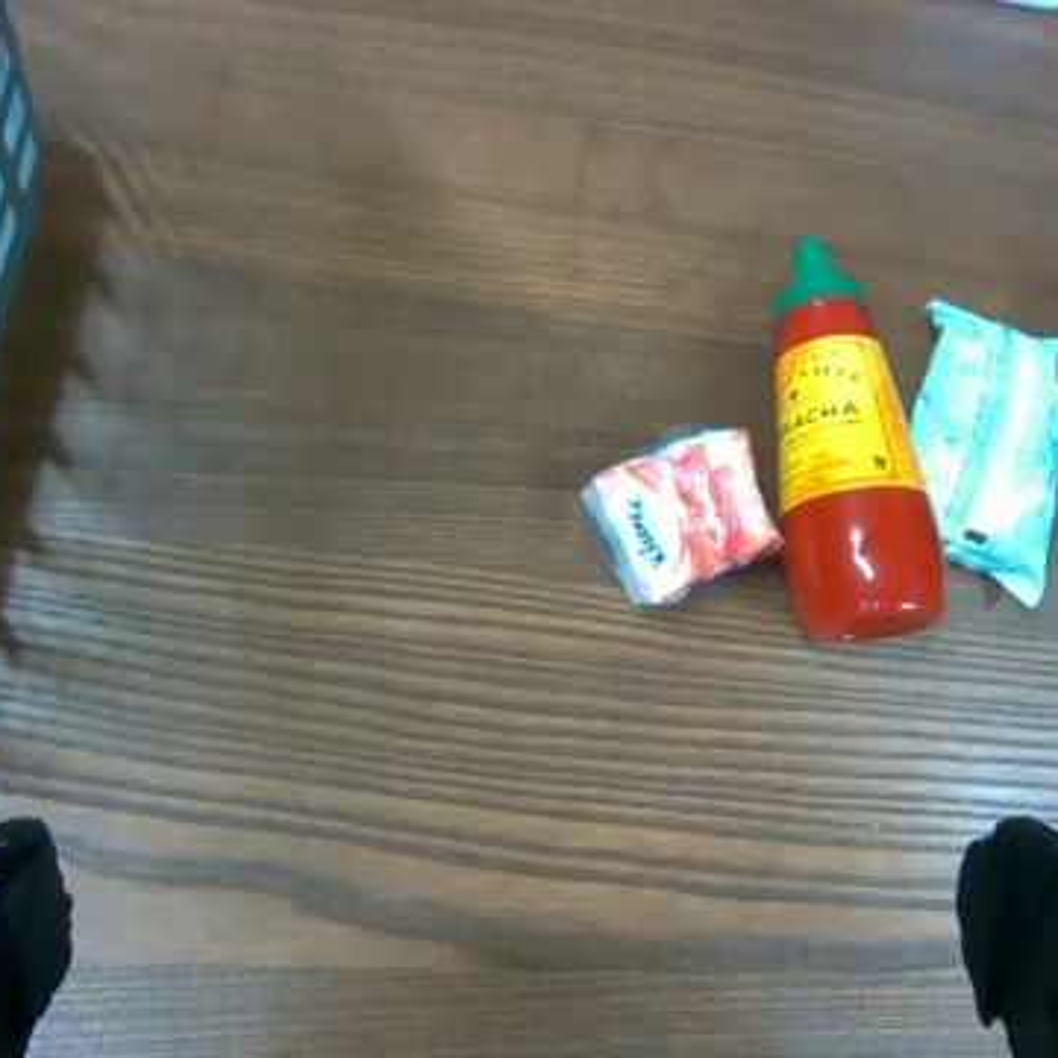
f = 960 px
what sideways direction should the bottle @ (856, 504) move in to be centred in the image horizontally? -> left
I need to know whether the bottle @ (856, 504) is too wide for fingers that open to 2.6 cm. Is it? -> yes
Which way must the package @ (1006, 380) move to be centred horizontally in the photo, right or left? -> left
